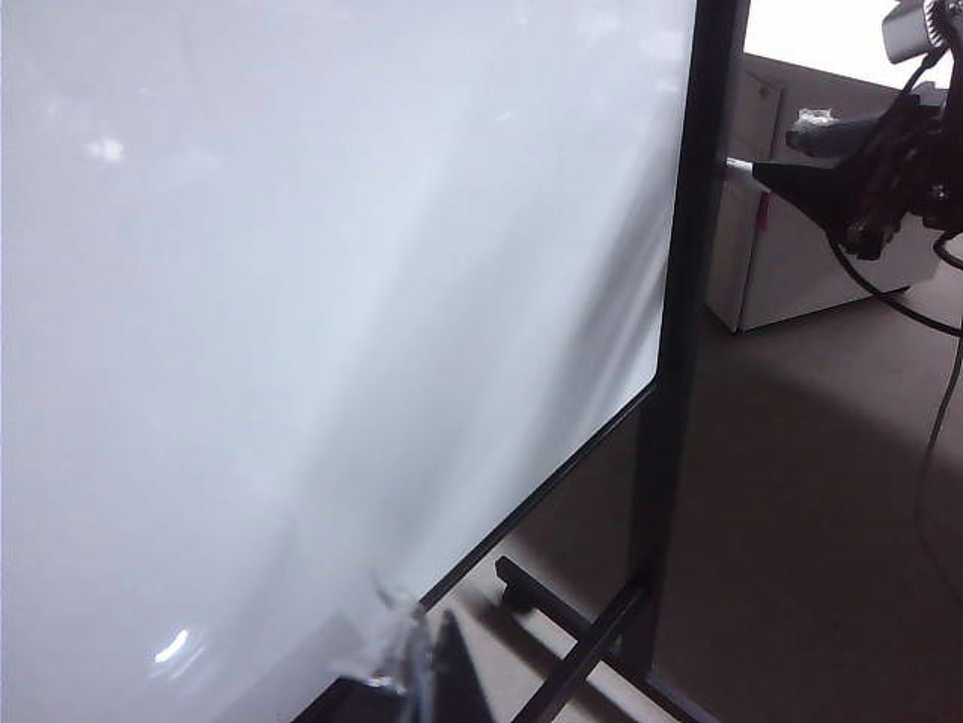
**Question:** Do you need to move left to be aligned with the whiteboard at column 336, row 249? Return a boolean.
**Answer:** True

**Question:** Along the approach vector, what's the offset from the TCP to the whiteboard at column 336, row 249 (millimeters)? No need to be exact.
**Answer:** The forward distance from the fingertips along the gripper's axis to the whiteboard at column 336, row 249 is 203 mm.

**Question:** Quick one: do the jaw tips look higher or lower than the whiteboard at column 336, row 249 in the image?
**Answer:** In the image, the jaw tips appear lower than the whiteboard at column 336, row 249.

